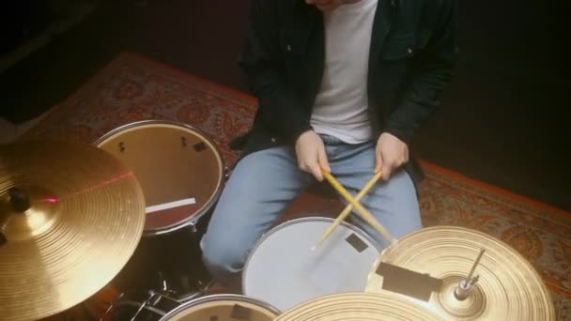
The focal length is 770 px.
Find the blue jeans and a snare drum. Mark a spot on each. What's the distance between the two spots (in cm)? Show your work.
Blue jeans: pixel (283, 186), depth ≈ 209.8 cm
Snare drum: pixel (306, 264), depth ≈ 192.1 cm
Difference in the image plane ≈ 19.7 cm
Depth difference = 209.8 - 192.1 = 17.7 cm
Total distance = sqrt(difference in the image plane^2 + depth difference^2) = sqrt(19.7^2 + 17.7^2) = 26.5 cm
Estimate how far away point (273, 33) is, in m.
2.016
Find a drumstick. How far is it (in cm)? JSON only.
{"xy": [349, 207], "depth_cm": 192.3}
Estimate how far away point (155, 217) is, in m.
2.381
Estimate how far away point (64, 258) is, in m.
1.708
